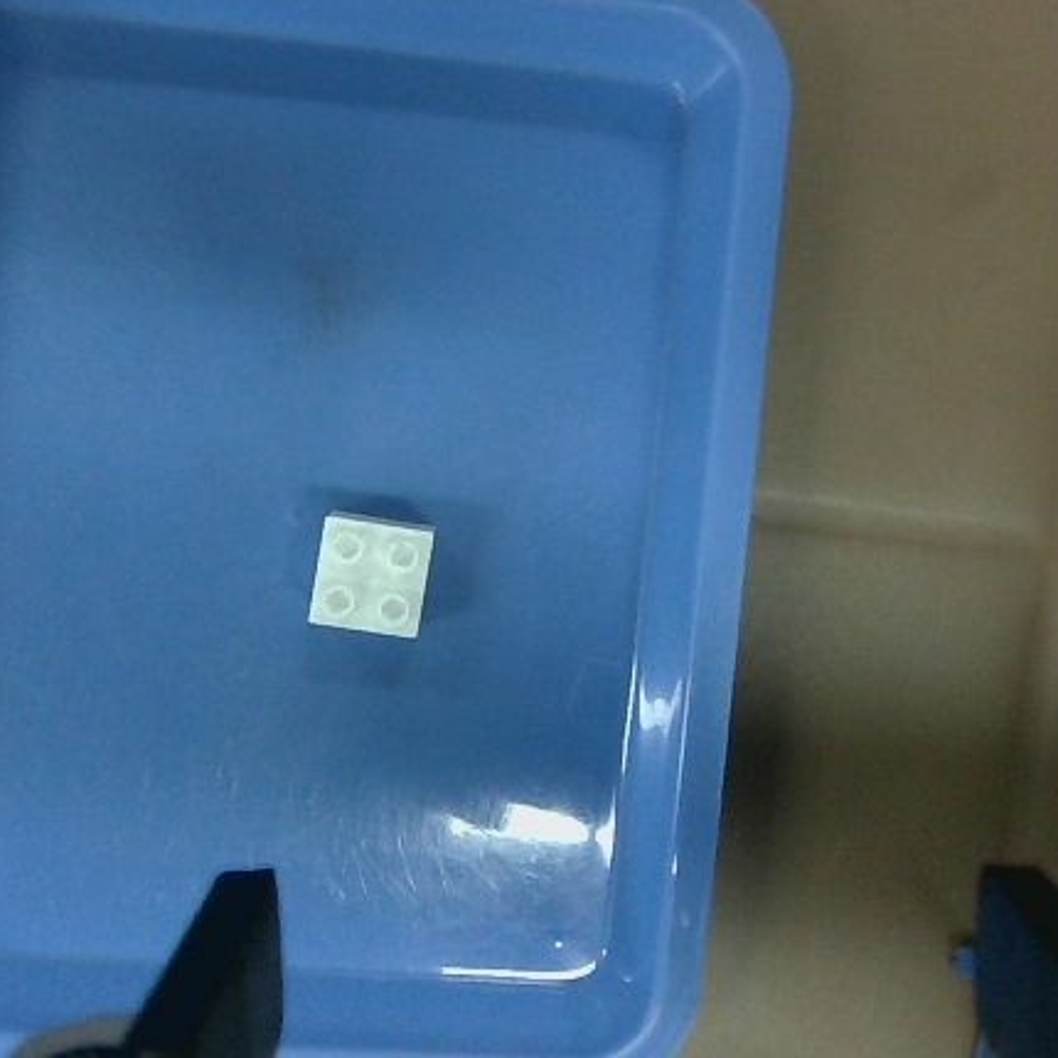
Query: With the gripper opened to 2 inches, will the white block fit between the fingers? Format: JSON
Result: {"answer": true}
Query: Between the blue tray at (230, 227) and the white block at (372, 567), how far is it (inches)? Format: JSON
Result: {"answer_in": 4}
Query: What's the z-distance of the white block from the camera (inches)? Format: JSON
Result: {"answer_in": 13}
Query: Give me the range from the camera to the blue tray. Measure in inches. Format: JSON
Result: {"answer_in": 13}
